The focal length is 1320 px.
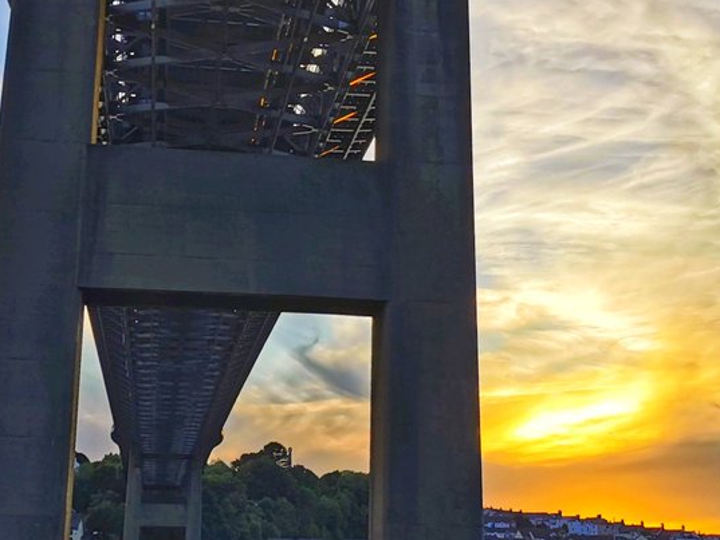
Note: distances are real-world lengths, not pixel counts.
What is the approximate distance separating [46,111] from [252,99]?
21.6 m

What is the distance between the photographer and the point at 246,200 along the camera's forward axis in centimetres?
3045

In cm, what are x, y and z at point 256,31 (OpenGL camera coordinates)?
(-382, 884, -4856)

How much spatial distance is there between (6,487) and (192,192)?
766 cm

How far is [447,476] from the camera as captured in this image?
94.9 feet

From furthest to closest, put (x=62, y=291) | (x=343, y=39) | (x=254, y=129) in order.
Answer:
(x=254, y=129) > (x=343, y=39) > (x=62, y=291)

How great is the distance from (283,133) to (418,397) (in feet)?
90.1

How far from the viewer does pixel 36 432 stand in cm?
2808

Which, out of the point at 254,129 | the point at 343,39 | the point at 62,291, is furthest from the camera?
the point at 254,129

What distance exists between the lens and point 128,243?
29887 mm

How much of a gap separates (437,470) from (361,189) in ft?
22.1

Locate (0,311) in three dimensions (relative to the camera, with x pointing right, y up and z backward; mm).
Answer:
(-7716, -882, -28486)

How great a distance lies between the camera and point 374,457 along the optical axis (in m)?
30.7

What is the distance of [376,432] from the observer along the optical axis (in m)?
30.8

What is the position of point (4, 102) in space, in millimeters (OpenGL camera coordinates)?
(-8013, 3786, -29704)

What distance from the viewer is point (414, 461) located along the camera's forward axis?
28.9 meters

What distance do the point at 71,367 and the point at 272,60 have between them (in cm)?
2308

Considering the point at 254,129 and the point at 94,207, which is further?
the point at 254,129

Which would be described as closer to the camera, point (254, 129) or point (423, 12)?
point (423, 12)

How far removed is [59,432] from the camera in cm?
2839

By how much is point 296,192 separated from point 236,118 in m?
24.3

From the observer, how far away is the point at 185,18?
46665mm
